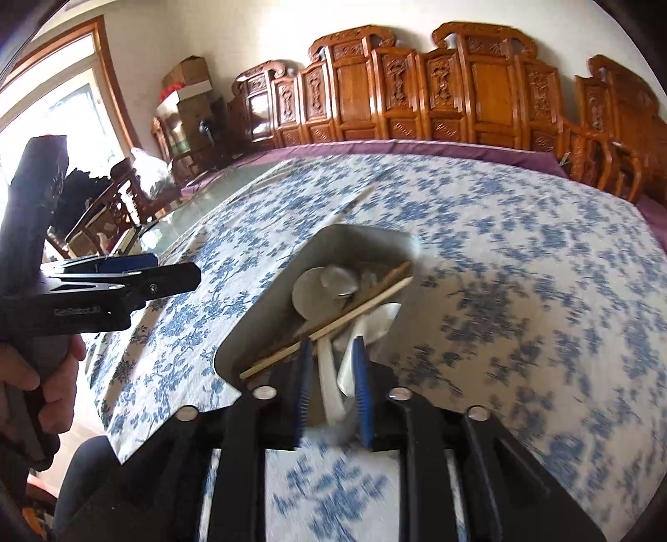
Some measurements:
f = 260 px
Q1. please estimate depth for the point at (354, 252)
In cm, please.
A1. 30.5

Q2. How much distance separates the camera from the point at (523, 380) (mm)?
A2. 164

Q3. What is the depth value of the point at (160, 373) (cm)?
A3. 25.4

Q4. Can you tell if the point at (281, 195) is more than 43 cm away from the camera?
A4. Yes

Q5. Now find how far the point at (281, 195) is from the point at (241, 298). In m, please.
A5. 0.313

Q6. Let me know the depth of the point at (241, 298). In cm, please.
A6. 32.2

